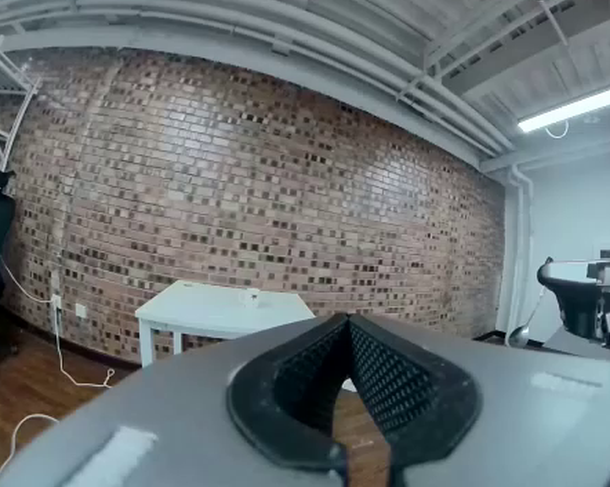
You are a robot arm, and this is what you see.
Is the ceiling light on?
Yes, it's on.
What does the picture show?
A black gripper is in front of a grey surface in a room with a brick wall, a white table with a small white cup-like object on it, and white pipes along the ceiling.
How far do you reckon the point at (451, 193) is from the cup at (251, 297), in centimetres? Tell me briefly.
roughly 223.7 cm
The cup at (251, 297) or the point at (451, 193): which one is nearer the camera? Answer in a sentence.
I'd say the cup at (251, 297).
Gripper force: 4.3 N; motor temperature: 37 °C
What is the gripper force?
The gripper force is 4.3 N.
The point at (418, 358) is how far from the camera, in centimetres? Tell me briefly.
Around 6.5 cm.
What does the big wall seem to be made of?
Brick
